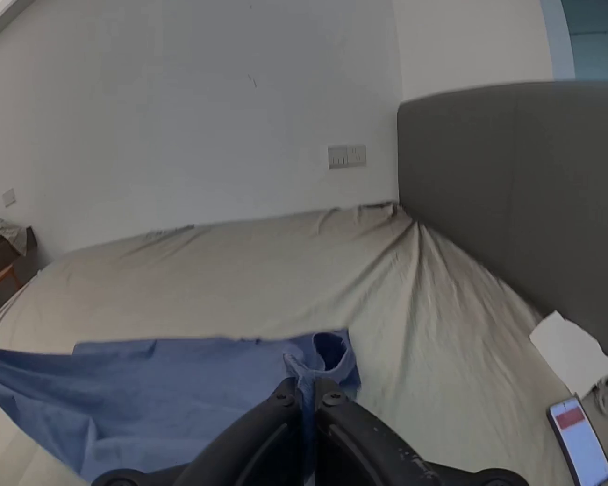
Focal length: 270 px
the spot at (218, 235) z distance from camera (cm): 110.4
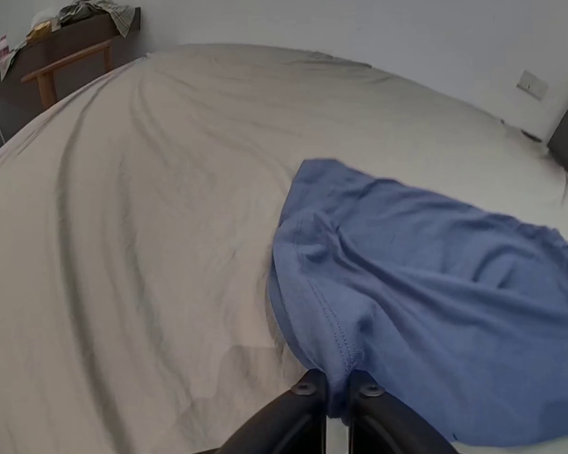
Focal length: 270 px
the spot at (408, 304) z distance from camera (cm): 21.4
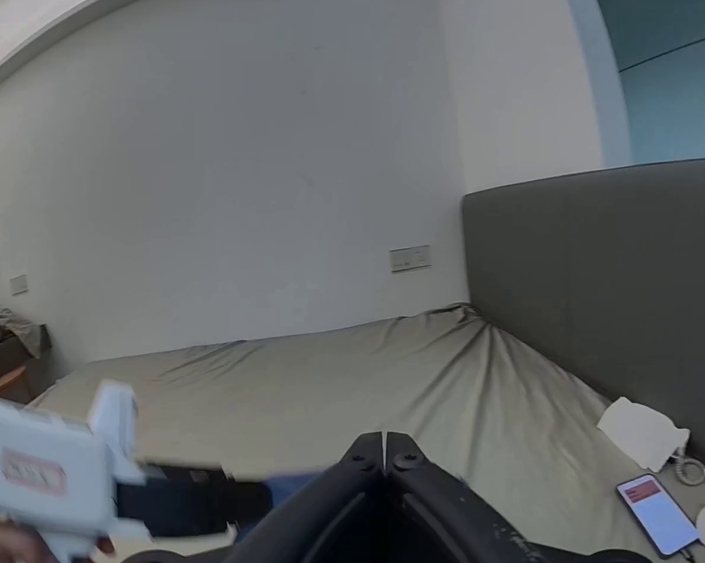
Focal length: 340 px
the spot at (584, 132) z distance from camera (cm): 61.1
